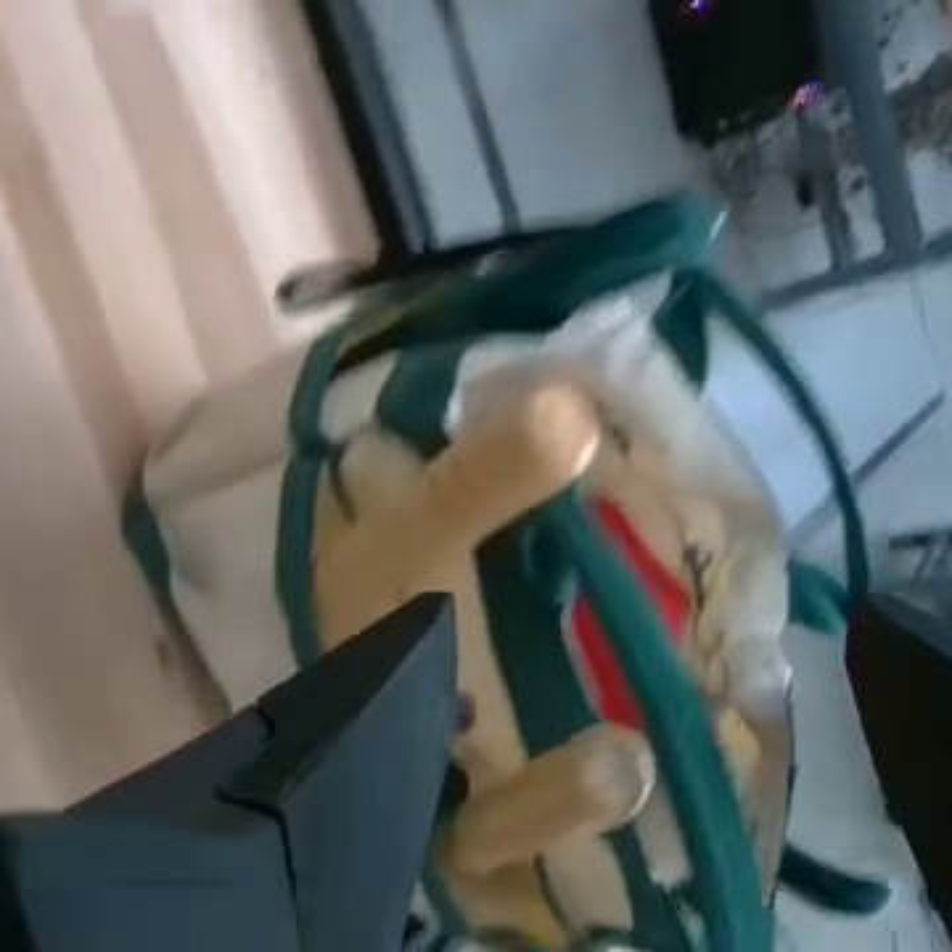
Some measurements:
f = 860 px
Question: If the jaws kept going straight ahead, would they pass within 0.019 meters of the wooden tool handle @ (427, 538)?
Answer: no

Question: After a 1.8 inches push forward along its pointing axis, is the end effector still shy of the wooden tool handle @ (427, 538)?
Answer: yes

